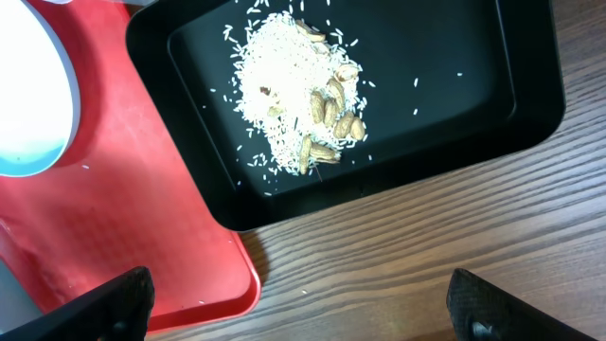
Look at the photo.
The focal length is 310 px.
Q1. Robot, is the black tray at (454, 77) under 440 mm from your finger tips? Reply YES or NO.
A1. YES.

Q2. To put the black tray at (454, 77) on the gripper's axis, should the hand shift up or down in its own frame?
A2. Up.

